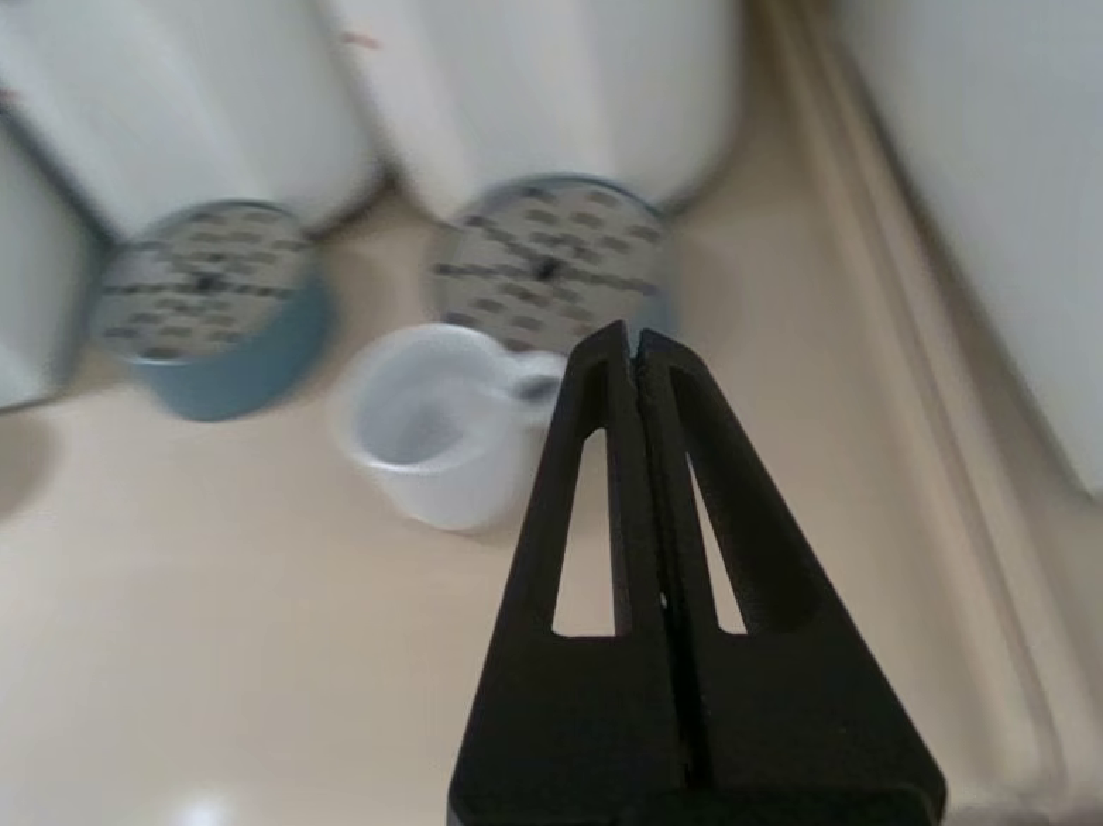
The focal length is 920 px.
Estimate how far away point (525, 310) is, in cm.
44.7
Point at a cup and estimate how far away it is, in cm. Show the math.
Position in the image: (432, 437)
Edge pixels: (410, 517), (466, 327)
Size in the image = √((466 - 410)² + (517 - 327)²) = 198 px
Real size ≈ 8.9 cm
Distance = focal length × real size / size in the image = 920 × 8.9 / 198 = 41.4 cm
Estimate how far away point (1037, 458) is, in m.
0.395
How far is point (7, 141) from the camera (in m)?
0.536
